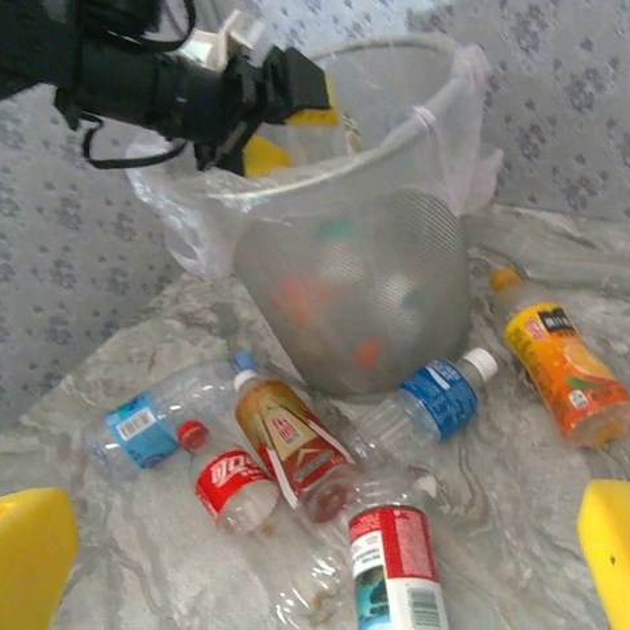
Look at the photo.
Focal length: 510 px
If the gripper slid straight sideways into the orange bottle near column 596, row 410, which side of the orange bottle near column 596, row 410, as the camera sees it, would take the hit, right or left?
left

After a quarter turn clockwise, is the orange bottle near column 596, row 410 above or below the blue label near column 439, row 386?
below

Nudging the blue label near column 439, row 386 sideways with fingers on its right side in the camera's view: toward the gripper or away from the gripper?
toward the gripper

